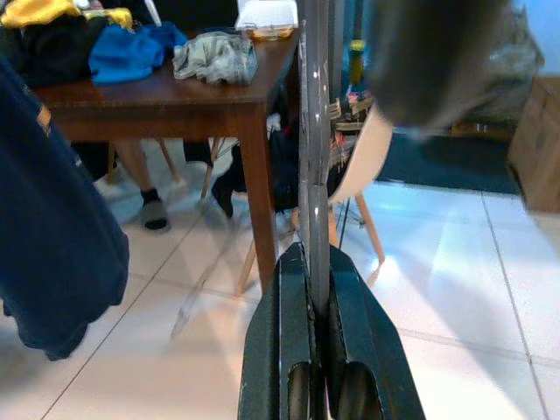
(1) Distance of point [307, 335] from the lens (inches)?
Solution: 2.7 inches
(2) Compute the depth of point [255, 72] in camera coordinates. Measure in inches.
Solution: 28.8 inches
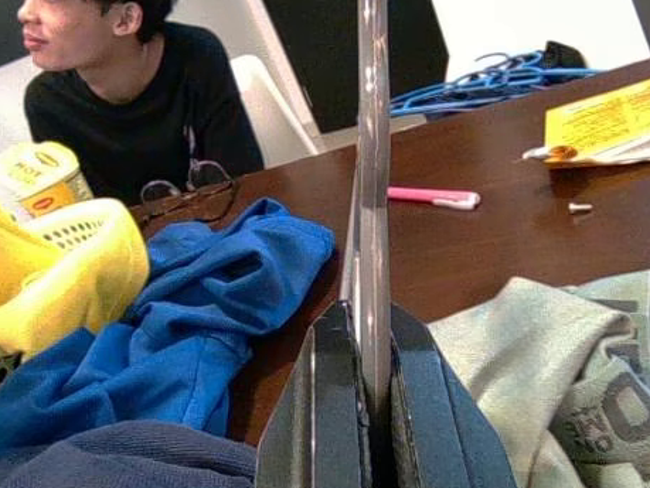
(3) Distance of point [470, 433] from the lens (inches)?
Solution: 3.0 inches
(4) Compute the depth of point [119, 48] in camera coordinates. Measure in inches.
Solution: 35.0 inches
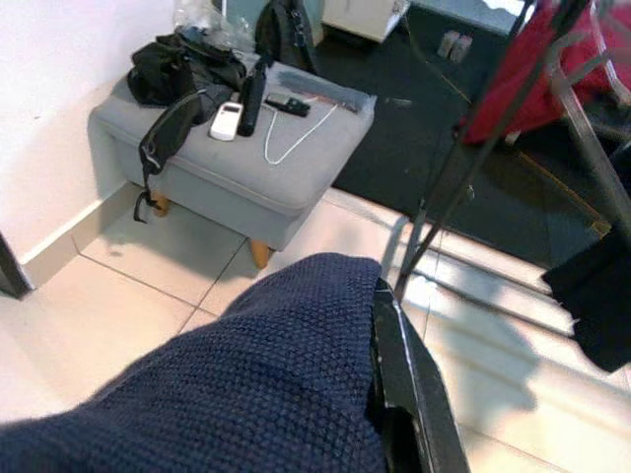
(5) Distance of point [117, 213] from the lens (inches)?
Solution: 44.6 inches
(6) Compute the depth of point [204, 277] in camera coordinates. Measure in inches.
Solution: 42.3 inches
